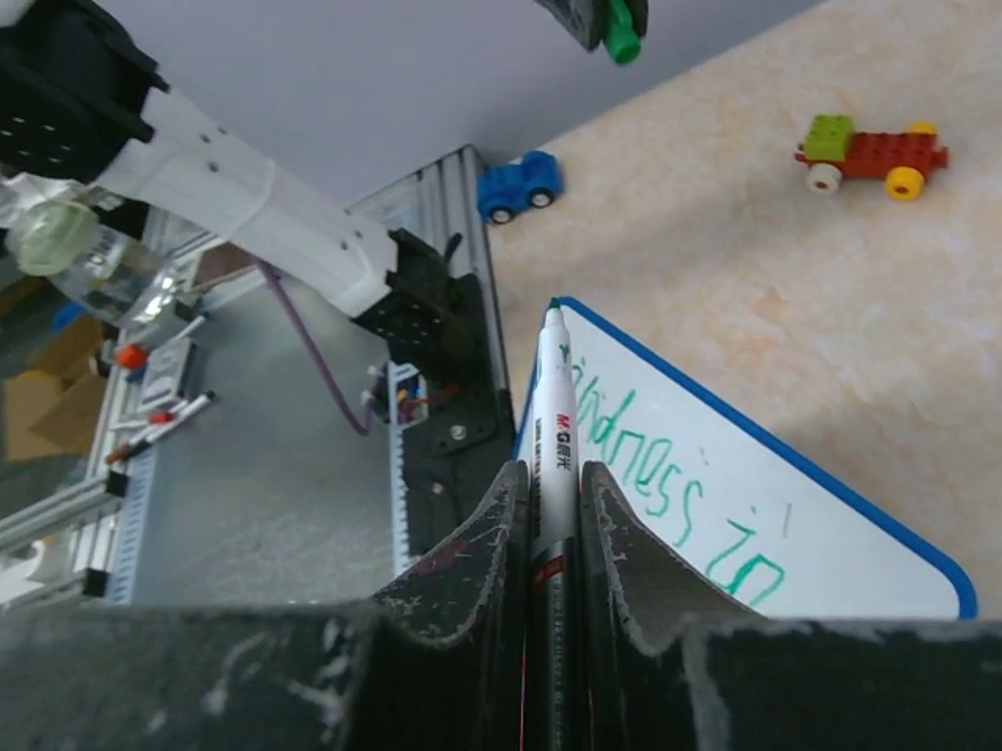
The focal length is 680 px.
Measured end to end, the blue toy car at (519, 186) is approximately 3.7 inches.
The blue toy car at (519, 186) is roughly 2.2 inches across.
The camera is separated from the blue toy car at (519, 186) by 28.4 inches.
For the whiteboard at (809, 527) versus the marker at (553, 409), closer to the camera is the marker.
